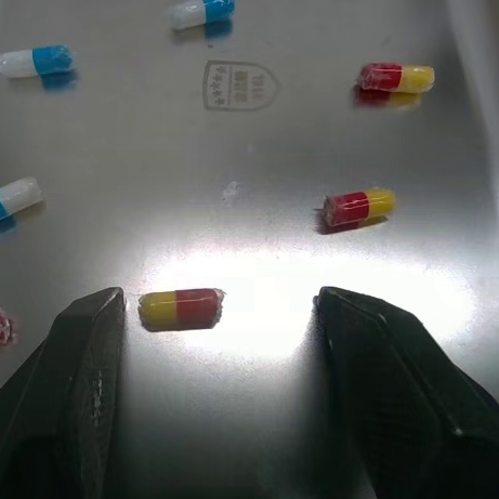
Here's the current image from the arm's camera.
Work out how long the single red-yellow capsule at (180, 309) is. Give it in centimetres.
about 2.0cm
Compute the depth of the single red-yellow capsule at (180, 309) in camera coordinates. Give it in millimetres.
about 100mm
